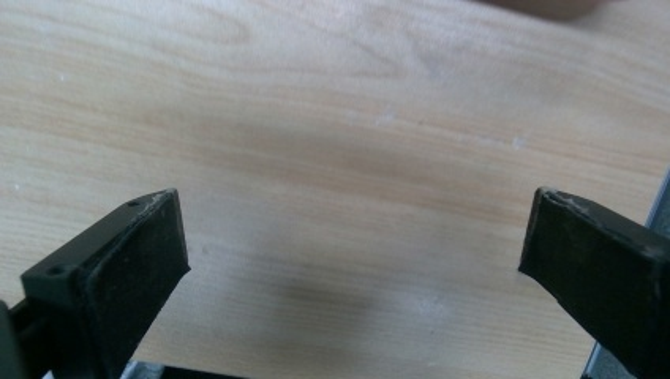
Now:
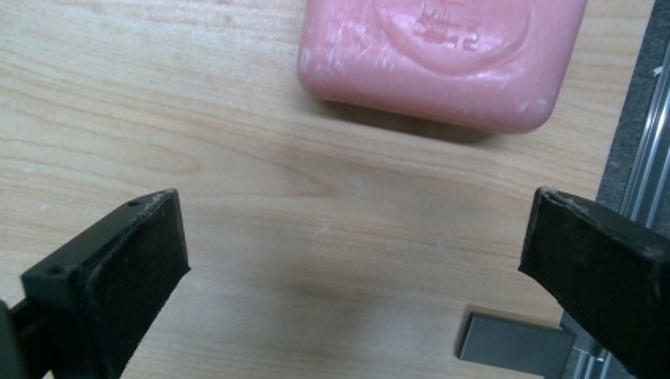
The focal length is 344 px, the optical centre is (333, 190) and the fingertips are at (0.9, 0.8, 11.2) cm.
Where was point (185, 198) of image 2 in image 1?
[230, 75]
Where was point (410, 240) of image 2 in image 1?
[483, 136]
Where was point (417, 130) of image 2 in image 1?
[503, 2]
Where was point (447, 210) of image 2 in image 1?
[529, 102]
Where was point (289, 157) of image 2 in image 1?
[354, 27]
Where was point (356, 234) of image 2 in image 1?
[423, 126]
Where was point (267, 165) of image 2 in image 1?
[327, 36]
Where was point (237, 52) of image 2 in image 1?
out of view
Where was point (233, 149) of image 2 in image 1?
[288, 14]
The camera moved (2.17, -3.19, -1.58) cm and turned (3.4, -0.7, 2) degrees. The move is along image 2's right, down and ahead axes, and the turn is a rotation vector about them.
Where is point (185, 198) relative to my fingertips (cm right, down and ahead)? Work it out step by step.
Same point in image 1: (230, 75)
Lens distortion: small
Without the rotation = (230, 75) rotated by (-3.4, 0.7, -2) degrees = (233, 101)
Shift in y = 101 - 198 = -97 px
Pixels from centre = 101 - 190 = -89 px
Depth = (focal length * move down - pixels from centre * move ahead) / shift = (344 * (-3.19) - (-89) * (-1.58)) / (-97) = (-1097.36 - 140.62) / (-97) = -1237.98 / (-97) = 12.8 cm
Right of the camera = (x - centre x) * depth / focal length = (185 - 333) * 12.8 / 344 = -5.5 cm
Down from the camera = (y - centre y) * depth / focal length = (198 - 190) * 12.8 / 344 = 0.3 cm
From the fingertips = (right, down, depth) - fingertips = (-5.5, 0.3, 12.8) - (0.9, 0.8, 11.2) = (-6.4, -0.5, 1.6) cm
Between the fingers? no
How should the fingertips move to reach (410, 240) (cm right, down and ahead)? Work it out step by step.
Same point in image 1: (483, 136)
Lens distortion: small
Without the rotation = (483, 136) rotated by (-3.4, 0.7, -2) degrees = (485, 151)
Shift in y = 151 - 240 = -89 px
Pixels from centre = 151 - 190 = -39 px
Depth = (focal length * move down - pixels from centre * move ahead) / shift = (344 * (-3.19) - (-39) * (-1.58)) / (-89) = (-1097.36 - 61.62) / (-89) = -1158.98 / (-89) = 13.0 cm
Right of the camera = (x - centre x) * depth / focal length = (410 - 333) * 13.0 / 344 = 2.9 cm
Down from the camera = (y - centre y) * depth / focal length = (240 - 190) * 13.0 / 344 = 1.9 cm
From the fingertips = (right, down, depth) - fingertips = (2.9, 1.9, 13.0) - (0.9, 0.8, 11.2) = (2.0, 1.1, 1.8) cm
Between the fingers? maybe
